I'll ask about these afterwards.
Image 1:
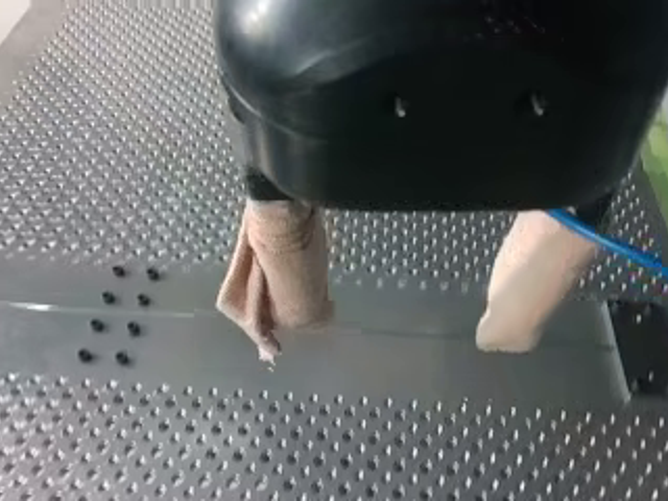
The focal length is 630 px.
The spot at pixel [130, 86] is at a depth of 785 mm.
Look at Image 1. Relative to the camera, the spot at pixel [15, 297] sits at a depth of 571 mm.
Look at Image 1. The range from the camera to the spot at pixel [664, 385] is 510 mm.
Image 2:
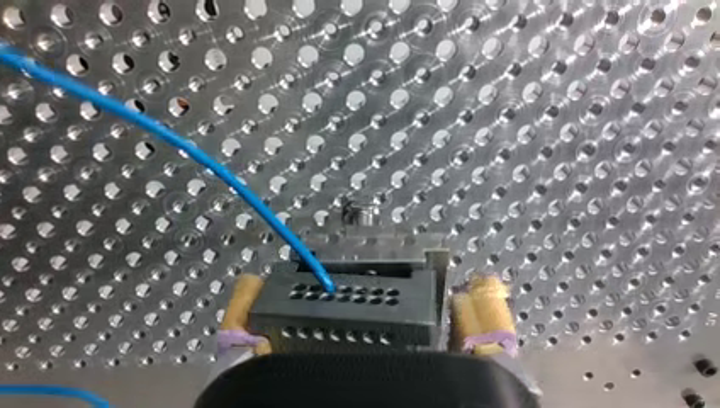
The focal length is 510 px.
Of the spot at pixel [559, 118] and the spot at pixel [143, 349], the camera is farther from the spot at pixel [143, 349].
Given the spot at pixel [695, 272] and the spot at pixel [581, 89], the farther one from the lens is the spot at pixel [695, 272].
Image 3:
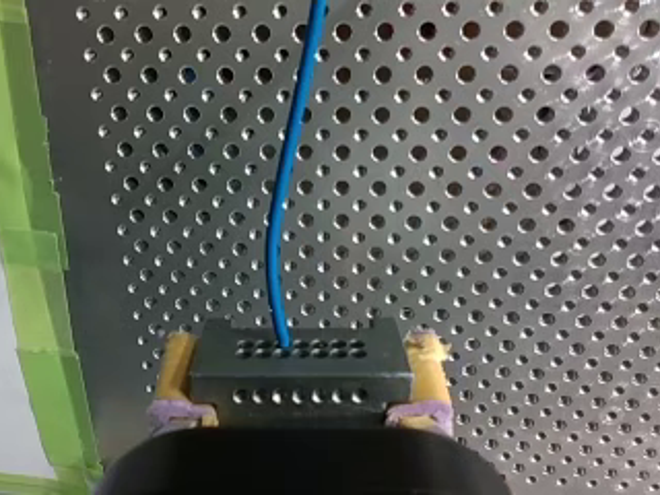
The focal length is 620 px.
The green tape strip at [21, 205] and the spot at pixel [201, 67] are 141 mm apart.
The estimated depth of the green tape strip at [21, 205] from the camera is 358 mm.
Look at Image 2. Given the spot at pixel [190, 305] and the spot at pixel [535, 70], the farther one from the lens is the spot at pixel [190, 305].
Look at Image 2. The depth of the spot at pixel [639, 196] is 260 mm.
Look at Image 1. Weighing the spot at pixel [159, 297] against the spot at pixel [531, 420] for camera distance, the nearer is the spot at pixel [531, 420].
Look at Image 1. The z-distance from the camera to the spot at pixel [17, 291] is 575 mm.
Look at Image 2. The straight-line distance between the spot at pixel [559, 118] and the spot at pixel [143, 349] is 258 mm.
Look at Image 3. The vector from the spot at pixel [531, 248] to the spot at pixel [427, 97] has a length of 103 mm.
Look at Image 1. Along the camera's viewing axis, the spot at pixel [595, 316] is 562 mm out.
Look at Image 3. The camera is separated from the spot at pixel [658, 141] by 318 mm.
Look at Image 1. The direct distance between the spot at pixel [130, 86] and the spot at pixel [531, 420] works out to 594 mm.
